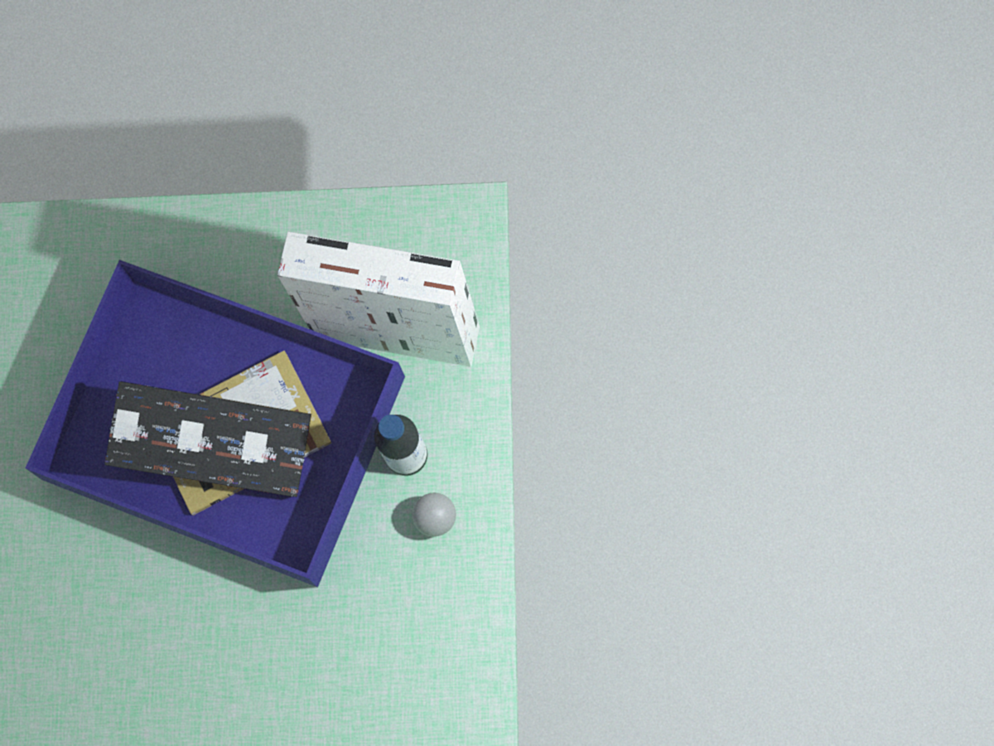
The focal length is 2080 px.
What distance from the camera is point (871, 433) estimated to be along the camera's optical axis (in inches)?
132.08

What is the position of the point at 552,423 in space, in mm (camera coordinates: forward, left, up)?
(3399, -91, -83)

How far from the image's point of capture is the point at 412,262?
2.477m

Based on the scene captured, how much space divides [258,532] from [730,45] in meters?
1.339

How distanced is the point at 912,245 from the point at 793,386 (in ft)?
1.023

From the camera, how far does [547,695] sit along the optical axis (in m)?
3.289

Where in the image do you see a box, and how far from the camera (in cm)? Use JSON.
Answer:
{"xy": [208, 438], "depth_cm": 267.4}

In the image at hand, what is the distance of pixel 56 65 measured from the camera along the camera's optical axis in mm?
3627

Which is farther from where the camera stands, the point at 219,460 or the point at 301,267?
the point at 219,460

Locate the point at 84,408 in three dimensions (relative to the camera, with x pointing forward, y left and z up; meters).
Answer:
(2.762, 0.549, -0.047)

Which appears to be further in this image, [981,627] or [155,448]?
[981,627]

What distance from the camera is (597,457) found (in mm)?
3379

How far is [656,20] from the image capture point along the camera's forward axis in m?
3.563

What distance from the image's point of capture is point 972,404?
11.006 ft

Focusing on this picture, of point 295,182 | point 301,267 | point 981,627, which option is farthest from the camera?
point 295,182

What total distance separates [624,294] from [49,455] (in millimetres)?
1101

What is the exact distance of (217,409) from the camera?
2.674m

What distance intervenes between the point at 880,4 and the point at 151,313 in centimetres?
145.5

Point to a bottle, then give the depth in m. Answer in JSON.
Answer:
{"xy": [401, 444], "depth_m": 2.579}
